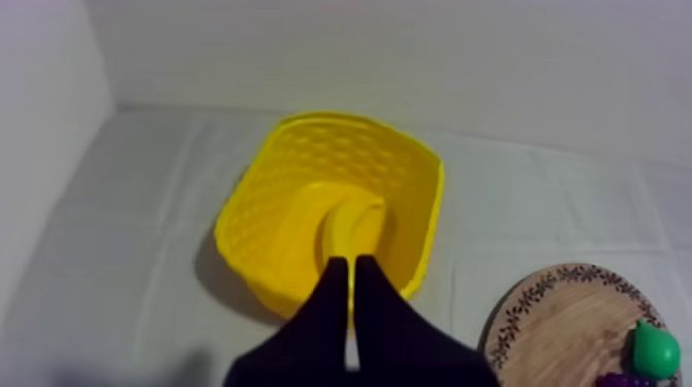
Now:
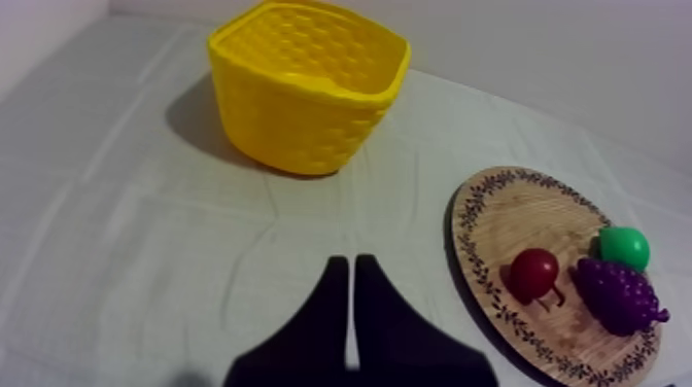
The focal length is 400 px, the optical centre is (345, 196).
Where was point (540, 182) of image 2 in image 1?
[581, 277]
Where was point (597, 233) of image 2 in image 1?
[635, 325]
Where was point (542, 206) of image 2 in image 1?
[580, 308]
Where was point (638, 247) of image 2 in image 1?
[669, 356]
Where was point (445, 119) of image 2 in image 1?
[486, 203]
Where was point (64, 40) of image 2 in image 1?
[76, 160]
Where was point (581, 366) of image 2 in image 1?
out of view
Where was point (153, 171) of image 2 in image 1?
[198, 342]
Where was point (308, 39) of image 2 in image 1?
[330, 149]
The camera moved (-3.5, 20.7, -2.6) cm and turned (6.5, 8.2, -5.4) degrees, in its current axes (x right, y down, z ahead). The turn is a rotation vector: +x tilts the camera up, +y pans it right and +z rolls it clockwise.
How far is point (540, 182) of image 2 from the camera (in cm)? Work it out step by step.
Same point in image 1: (581, 277)
Lens distortion: too large to triangulate
Estimated depth ≈ 50.3 cm
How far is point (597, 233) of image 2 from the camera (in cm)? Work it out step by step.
Same point in image 1: (635, 325)
Lens distortion: too large to triangulate
Estimated depth ≈ 46.5 cm
